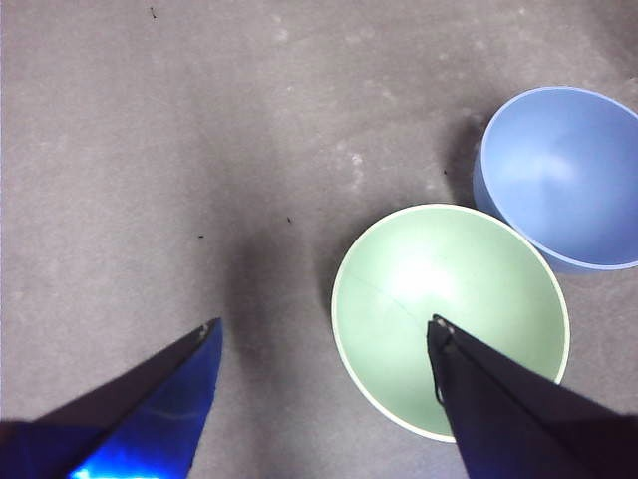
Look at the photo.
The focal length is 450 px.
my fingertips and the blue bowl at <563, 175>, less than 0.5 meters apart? Yes.
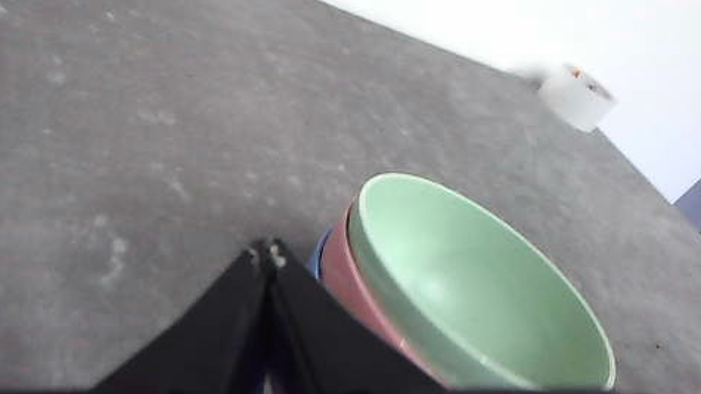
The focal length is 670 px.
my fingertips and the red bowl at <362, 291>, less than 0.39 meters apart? Yes.
